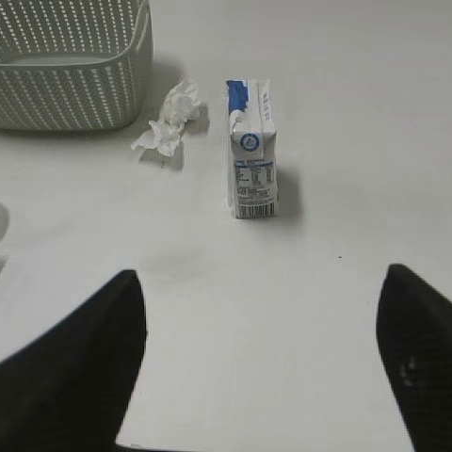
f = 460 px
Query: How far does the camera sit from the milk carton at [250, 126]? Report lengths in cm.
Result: 30.6 centimetres
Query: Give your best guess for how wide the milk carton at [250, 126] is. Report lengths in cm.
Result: 3.2 centimetres
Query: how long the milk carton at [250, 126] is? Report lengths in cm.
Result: 10.9 centimetres
